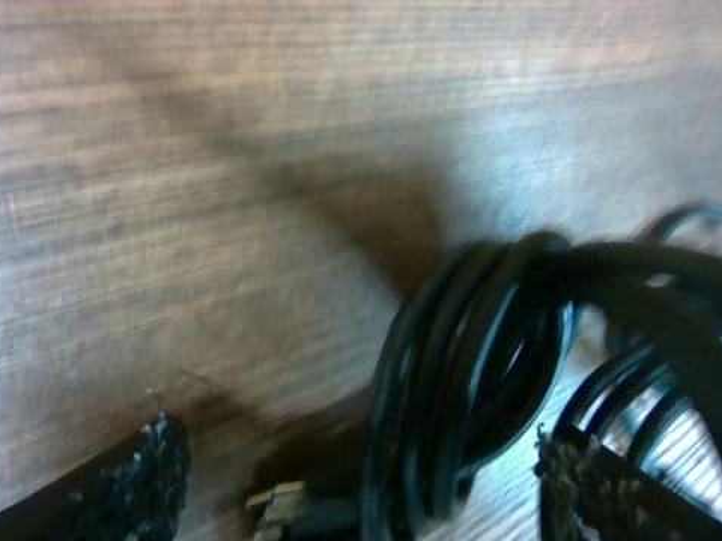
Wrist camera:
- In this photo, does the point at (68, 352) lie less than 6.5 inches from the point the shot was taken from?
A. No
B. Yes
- B
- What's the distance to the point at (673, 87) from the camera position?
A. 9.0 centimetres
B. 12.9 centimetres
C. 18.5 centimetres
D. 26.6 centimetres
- C
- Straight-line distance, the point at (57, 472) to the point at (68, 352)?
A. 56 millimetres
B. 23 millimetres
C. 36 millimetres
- B
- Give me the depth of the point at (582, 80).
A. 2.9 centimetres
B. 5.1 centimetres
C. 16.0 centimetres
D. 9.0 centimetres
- C
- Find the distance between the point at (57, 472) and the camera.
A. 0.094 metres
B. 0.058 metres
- A
